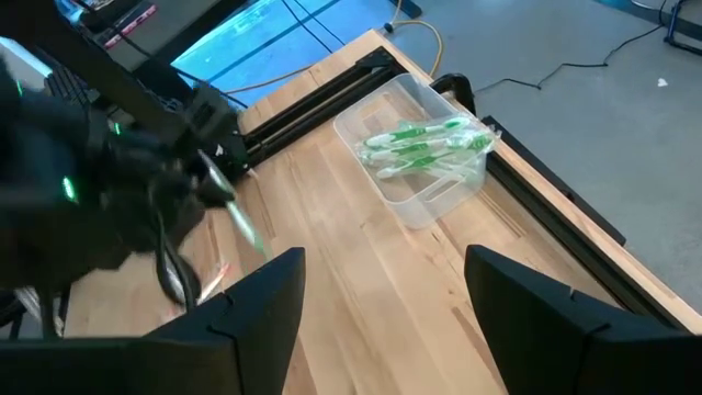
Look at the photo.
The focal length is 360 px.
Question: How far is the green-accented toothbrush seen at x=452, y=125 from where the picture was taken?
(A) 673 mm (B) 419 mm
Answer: (B) 419 mm

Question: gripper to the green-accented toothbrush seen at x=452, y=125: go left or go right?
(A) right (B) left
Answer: (A) right

